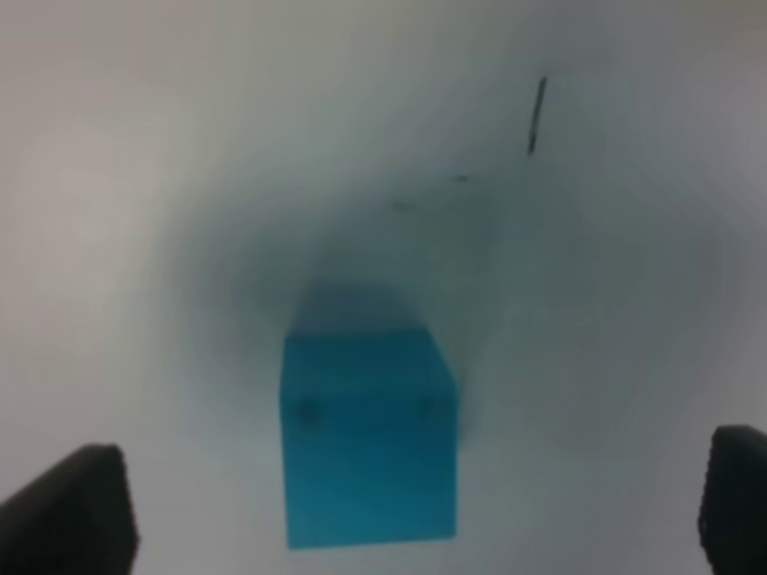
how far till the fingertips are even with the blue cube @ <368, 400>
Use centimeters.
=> 3.7 cm
